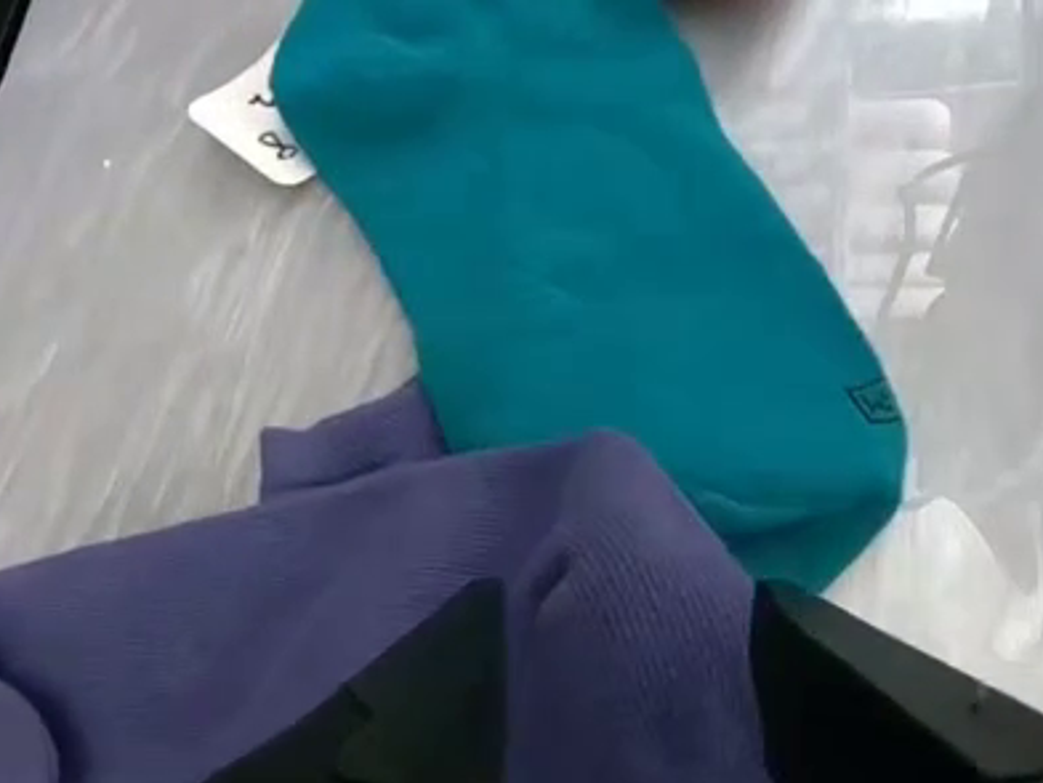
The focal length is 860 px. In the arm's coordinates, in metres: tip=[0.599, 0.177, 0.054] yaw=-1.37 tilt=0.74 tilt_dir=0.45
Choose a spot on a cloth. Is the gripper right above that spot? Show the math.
Cloth: pixel (152, 648)
Spot straight below the gripper: (631, 625)
Error right in the picture ≈ -0.084 m
Error up in the picture ≈ 0.003 m
Picture right, in the arm's axes = (cos(yaw), sin(yaw)) = (cos(-1.37), sin(-1.37)) = (0.199, -0.980)
Picture up, in the arm's axes = (-sin(yaw), cos(yaw)) = (0.980, 0.199)
Move = error right · picture right + error up · picture up = -0.084 · (0.199, -0.980) + 0.003 · (0.980, 0.199) = (-0.014, 0.083) m
New position = tip + move = (0.599, 0.177) + (-0.014, 0.083) = (0.585, 0.260) m
Distance to move = √((-0.014)² + 0.083²) = 0.084 m
Lined up (within 0.02 m)? 0.084 ≥ 0.02, so no
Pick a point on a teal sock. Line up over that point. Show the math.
Teal sock: pixel (618, 294)
Spot straight below the gripper: (631, 625)
Error right in the picture ≈ -0.005 m
Error up in the picture ≈ 0.070 m
Picture right, in the arm's axes = (cos(yaw), sin(yaw)) = (cos(-1.37), sin(-1.37)) = (0.199, -0.980)
Picture up, in the arm's axes = (-sin(yaw), cos(yaw)) = (0.980, 0.199)
Move = error right · picture right + error up · picture up = -0.005 · (0.199, -0.980) + 0.070 · (0.980, 0.199) = (0.068, 0.019) m
New position = tip + move = (0.599, 0.177) + (0.068, 0.019) = (0.667, 0.196) m
Distance to move = √(0.068² + 0.019²) = 0.071 m
Lined up already (within 0.02 m)? 0.071 ≥ 0.02, so no
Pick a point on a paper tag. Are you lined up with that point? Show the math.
Paper tag: pixel (235, 110)
Spot straight below the gripper: (631, 625)
Error right in the picture ≈ -0.093 m
Error up in the picture ≈ 0.130 m
Picture right, in the arm's axes = (cos(yaw), sin(yaw)) = (cos(-1.37), sin(-1.37)) = (0.199, -0.980)
Picture up, in the arm's axes = (-sin(yaw), cos(yaw)) = (0.980, 0.199)
Move = error right · picture right + error up · picture up = -0.093 · (0.199, -0.980) + 0.130 · (0.980, 0.199) = (0.109, 0.117) m
New position = tip + move = (0.599, 0.177) + (0.109, 0.117) = (0.708, 0.294) m
Distance to move = √(0.109² + 0.117²) = 0.160 m
Lined up (within 0.02 m)? 0.160 ≥ 0.02, so no
